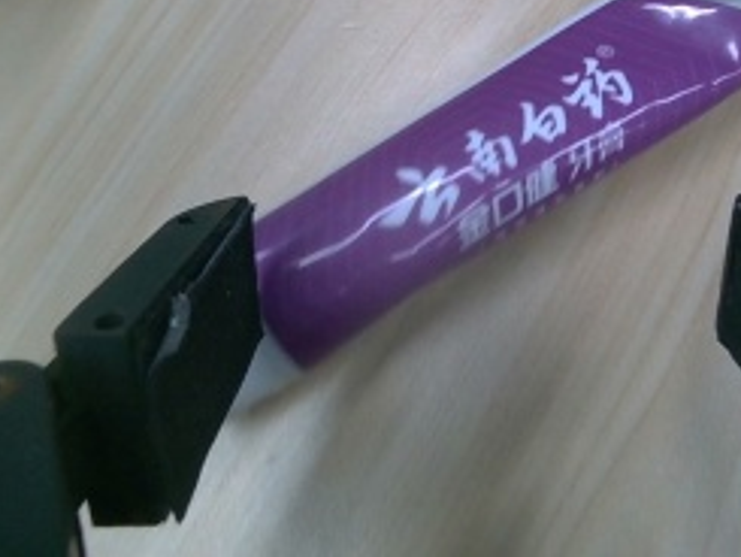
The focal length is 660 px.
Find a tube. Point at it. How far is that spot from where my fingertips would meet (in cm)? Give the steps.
Where the fingertips would meet: pixel (479, 237), depth ≈ 11.4 cm
Tube: pixel (727, 4), depth ≈ 13.4 cm
Forward = object depth - fingertip depth = 13.4 - 11.4 = 2.0 cm
Right of the fingertips ≈ 5.3 cm
Down from the fingertips ≈ -4.6 cm
Straight-line distance = √(forward² + right² + down²) = √(2.0² + 5.3² + (-4.6)²) = 7.3 cm
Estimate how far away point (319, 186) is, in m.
0.12
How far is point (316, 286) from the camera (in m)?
0.12
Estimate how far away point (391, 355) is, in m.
0.14
